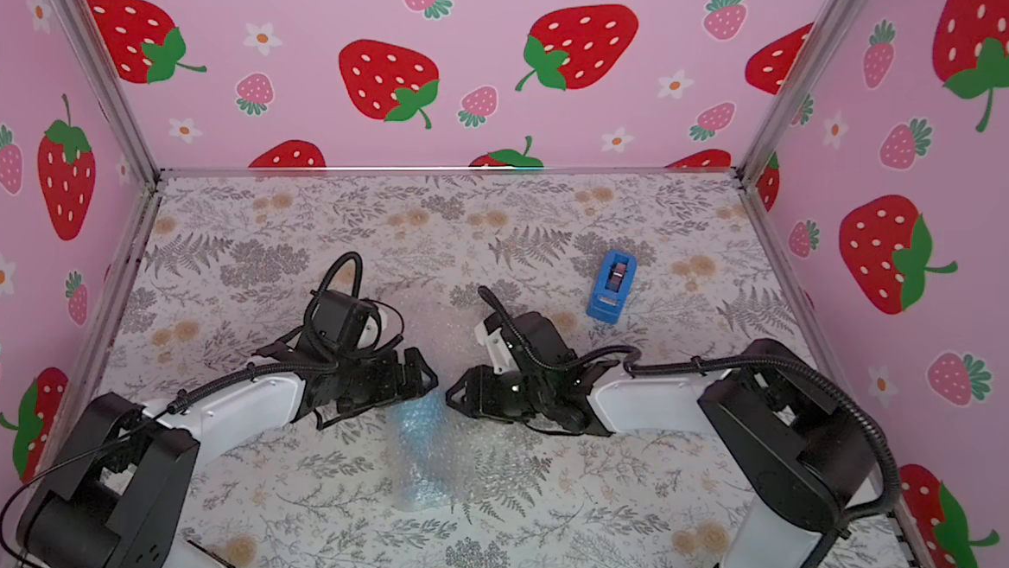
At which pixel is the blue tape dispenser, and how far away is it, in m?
(613, 285), 1.028 m
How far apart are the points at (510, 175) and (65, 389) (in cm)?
86.2
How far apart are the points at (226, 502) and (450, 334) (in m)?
0.398
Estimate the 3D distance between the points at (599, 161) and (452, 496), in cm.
71.9
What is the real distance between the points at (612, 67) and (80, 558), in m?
1.020
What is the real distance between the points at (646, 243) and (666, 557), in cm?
52.2
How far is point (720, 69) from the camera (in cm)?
110.1
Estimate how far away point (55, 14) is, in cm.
96.3
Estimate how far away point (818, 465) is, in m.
0.478
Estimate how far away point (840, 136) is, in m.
1.023
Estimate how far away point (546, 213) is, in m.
1.182
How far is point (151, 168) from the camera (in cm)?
124.4
